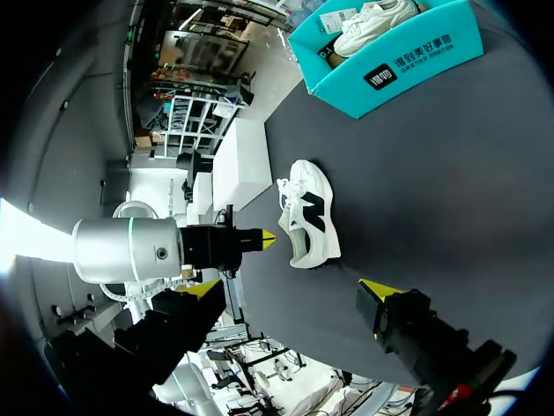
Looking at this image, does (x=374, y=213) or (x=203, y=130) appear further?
(x=203, y=130)

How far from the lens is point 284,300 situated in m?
0.640

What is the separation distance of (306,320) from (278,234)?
0.324 meters

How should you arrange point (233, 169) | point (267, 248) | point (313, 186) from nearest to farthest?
point (313, 186)
point (233, 169)
point (267, 248)

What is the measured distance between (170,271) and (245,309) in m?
0.930

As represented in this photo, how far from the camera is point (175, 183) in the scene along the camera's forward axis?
4262mm

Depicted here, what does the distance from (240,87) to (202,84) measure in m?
0.741

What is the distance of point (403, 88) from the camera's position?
25.6 cm

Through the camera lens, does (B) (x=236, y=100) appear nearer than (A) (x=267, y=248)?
No

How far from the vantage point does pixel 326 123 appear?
0.471 metres

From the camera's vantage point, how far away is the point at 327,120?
0.467 m

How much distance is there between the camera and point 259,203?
80.0cm

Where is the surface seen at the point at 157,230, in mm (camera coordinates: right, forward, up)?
(-171, 221, -30)

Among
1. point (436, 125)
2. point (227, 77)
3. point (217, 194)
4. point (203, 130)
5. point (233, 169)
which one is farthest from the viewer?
point (203, 130)

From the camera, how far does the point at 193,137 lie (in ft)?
14.150

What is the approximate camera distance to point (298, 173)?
19.07 inches

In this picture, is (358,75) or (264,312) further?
(264,312)

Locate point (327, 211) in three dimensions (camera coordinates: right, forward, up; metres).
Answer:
(0.124, 0.444, -0.009)

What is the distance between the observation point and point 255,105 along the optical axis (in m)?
2.792

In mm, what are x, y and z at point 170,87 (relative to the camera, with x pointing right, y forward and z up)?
(-1875, 2291, 2068)

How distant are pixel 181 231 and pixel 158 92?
347.4cm

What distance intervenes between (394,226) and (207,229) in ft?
1.130

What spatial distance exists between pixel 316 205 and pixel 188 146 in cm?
521.3
